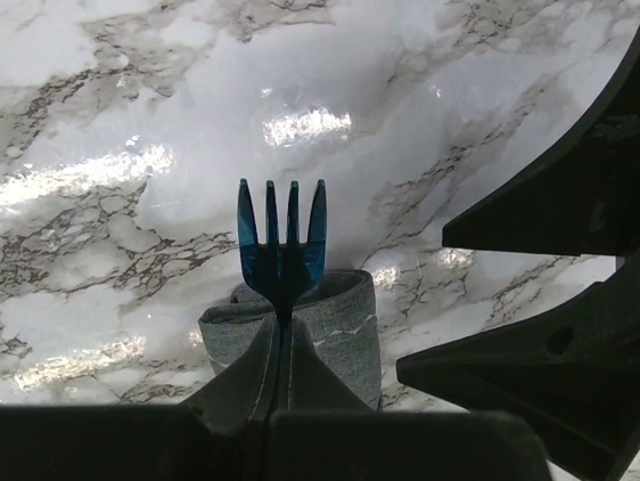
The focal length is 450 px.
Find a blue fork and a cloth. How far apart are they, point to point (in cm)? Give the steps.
Blue fork: pixel (280, 270), depth ≈ 13.4 cm
Cloth: pixel (338, 308), depth ≈ 22.2 cm
Gap across the image ≈ 3.0 cm
Depth gap = 22.2 - 13.4 = 8.8 cm
Distance = sqrt(gap across the image^2 + depth gap^2) = sqrt(3.0^2 + 8.8^2) = 9.3 cm
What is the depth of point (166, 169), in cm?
22.2
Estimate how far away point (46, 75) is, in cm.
20.1
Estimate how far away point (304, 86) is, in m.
0.225
